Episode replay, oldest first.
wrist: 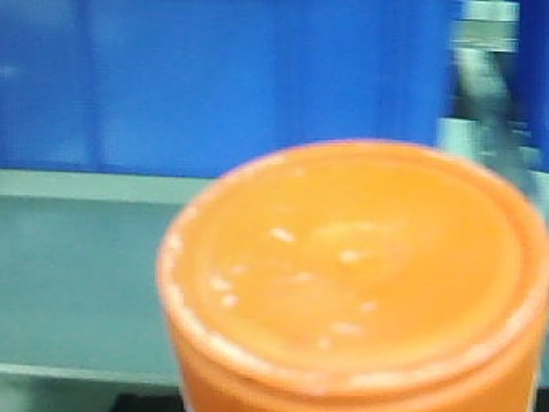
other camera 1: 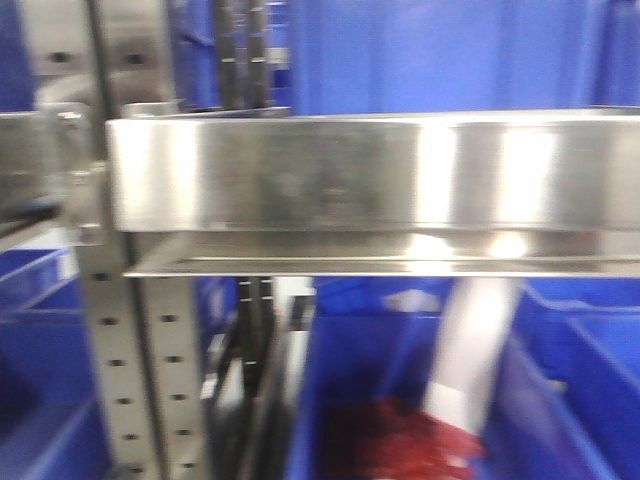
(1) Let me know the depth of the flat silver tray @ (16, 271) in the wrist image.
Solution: 0.435 m
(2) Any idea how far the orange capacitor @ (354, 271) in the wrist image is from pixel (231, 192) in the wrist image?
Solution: 0.021 m
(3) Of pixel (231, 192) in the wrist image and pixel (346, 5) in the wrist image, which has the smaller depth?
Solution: Pixel (231, 192) in the wrist image
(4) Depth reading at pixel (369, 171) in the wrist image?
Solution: 0.100 m
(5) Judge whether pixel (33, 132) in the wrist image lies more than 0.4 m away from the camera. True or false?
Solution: True
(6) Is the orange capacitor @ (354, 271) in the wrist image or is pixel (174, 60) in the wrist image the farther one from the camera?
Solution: Pixel (174, 60) in the wrist image
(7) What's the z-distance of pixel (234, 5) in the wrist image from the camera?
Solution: 0.493 m
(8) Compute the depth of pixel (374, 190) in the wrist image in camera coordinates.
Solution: 0.097 m
